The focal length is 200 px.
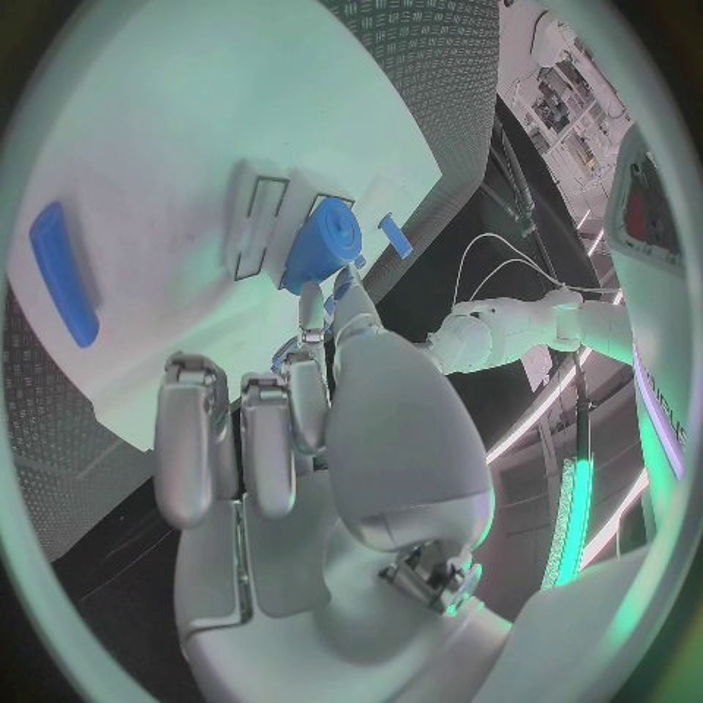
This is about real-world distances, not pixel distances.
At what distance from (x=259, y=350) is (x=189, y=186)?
0.681 ft

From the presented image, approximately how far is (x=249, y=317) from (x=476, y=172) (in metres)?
0.508

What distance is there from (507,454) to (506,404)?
221.8 cm

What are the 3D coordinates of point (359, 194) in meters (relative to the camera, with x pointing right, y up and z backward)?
(0.012, 0.106, -0.146)

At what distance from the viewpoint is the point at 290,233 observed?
10.6 cm

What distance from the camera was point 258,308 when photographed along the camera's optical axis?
17.2 centimetres

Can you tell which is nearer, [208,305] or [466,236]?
[208,305]

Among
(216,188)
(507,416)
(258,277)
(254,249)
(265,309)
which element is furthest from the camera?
(507,416)

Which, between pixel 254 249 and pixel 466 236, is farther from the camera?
pixel 466 236

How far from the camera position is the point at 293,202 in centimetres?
9.1

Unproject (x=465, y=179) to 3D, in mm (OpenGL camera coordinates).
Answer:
(251, 288, -307)

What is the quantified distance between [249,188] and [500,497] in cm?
346.0

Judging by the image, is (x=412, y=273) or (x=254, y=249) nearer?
(x=254, y=249)

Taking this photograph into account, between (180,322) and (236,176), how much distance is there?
8.5cm

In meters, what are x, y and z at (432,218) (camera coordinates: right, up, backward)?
(0.200, 0.242, -0.386)

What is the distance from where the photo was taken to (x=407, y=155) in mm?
143

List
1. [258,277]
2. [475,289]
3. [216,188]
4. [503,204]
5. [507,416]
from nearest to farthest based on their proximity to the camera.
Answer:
[216,188]
[258,277]
[503,204]
[475,289]
[507,416]

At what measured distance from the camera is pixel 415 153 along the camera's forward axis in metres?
0.146

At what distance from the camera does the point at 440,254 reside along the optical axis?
65.2 cm

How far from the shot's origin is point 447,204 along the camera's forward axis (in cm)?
37.6

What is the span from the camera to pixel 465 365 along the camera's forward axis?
32.4 centimetres

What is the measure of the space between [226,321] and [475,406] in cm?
121.0

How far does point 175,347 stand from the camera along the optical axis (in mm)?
113
